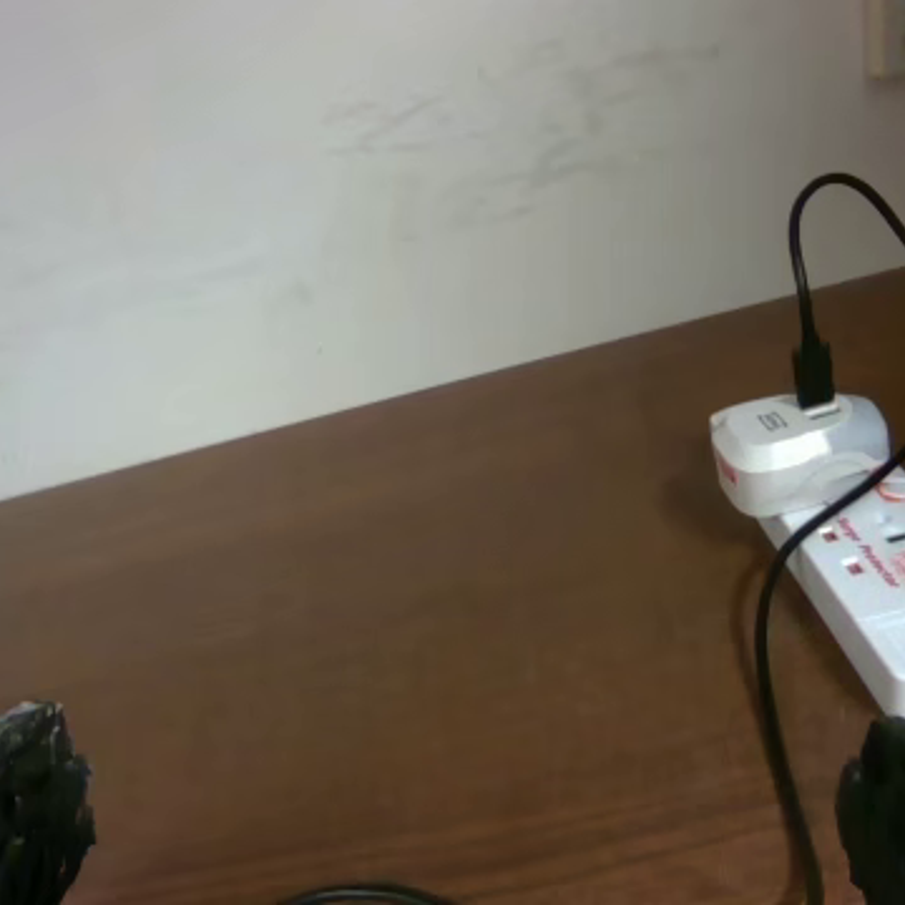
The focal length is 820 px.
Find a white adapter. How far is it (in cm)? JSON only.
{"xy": [793, 453], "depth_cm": 34.6}
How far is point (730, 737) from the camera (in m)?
0.293
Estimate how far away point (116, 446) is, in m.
0.637
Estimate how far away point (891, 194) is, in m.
0.600
